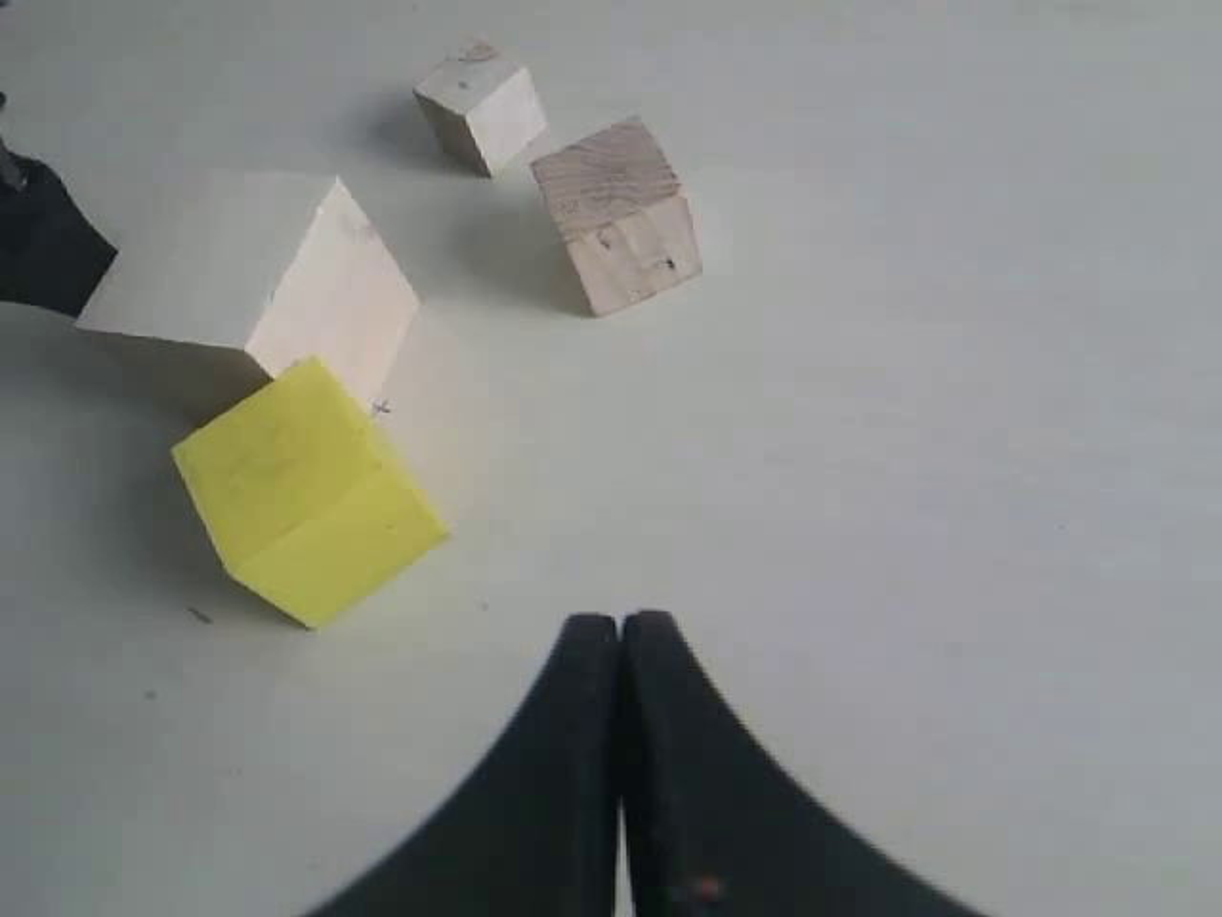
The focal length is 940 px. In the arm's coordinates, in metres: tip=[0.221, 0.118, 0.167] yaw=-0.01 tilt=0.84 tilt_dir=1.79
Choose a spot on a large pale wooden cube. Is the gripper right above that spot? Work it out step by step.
Large pale wooden cube: at (258, 289)
Where the gripper would land: (746, 806)
Error right in the picture ~ -0.156 m
Error up in the picture ~ 0.162 m
Picture right, in the arm's axes = (cos(yaw), sin(yaw)) = (cos(-0.01), sin(-0.01)) = (1.000, -0.010)
Picture up, in the arm's axes = (-sin(yaw), cos(yaw)) = (0.010, 1.000)
Move = error right * picture right + error up * picture up = -0.156 * (1.000, -0.010) + 0.162 * (0.010, 1.000) = (-0.154, 0.164) m
Goal = tip + move = (0.221, 0.118) + (-0.154, 0.164) = (0.067, 0.282) m
Distance to move = sqrt((-0.154)**2 + 0.164**2) = 0.225 m
Lined up (within 0.02 m)? 0.225 >= 0.02, so no
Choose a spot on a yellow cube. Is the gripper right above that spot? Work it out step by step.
Yellow cube: at (306, 493)
Where the gripper would land: (746, 806)
Error right in the picture ~ -0.133 m
Error up in the picture ~ 0.091 m
Picture right, in the arm's axes = (cos(yaw), sin(yaw)) = (cos(-0.01), sin(-0.01)) = (1.000, -0.010)
Picture up, in the arm's axes = (-sin(yaw), cos(yaw)) = (0.010, 1.000)
Move = error right * picture right + error up * picture up = -0.133 * (1.000, -0.010) + 0.091 * (0.010, 1.000) = (-0.132, 0.092) m
Goal = tip + move = (0.221, 0.118) + (-0.132, 0.092) = (0.089, 0.210) m
Distance to move = sqrt((-0.132)**2 + 0.092**2) = 0.161 m
Lined up (within 0.02 m)? 0.161 >= 0.02, so no
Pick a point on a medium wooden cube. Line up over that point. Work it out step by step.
Medium wooden cube: at (615, 213)
Where the gripper would land: (746, 806)
Error right in the picture ~ -0.036 m
Error up in the picture ~ 0.204 m
Picture right, in the arm's axes = (cos(yaw), sin(yaw)) = (cos(-0.01), sin(-0.01)) = (1.000, -0.010)
Picture up, in the arm's axes = (-sin(yaw), cos(yaw)) = (0.010, 1.000)
Move = error right * picture right + error up * picture up = -0.036 * (1.000, -0.010) + 0.204 * (0.010, 1.000) = (-0.034, 0.204) m
Goal = tip + move = (0.221, 0.118) + (-0.034, 0.204) = (0.187, 0.322) m
Distance to move = sqrt((-0.034)**2 + 0.204**2) = 0.207 m
Already lined up (within 0.02 m)? 0.207 >= 0.02, so no
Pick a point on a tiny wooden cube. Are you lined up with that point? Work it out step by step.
Tiny wooden cube: at (480, 107)
Where the gripper would land: (746, 806)
Error right in the picture ~ -0.104 m
Error up in the picture ~ 0.291 m
Picture right, in the arm's axes = (cos(yaw), sin(yaw)) = (cos(-0.01), sin(-0.01)) = (1.000, -0.010)
Picture up, in the arm's axes = (-sin(yaw), cos(yaw)) = (0.010, 1.000)
Move = error right * picture right + error up * picture up = -0.104 * (1.000, -0.010) + 0.291 * (0.010, 1.000) = (-0.101, 0.292) m
Goal = tip + move = (0.221, 0.118) + (-0.101, 0.292) = (0.120, 0.410) m
Distance to move = sqrt((-0.101)**2 + 0.292**2) = 0.309 m
Lined up (within 0.02 m)? 0.309 >= 0.02, so no
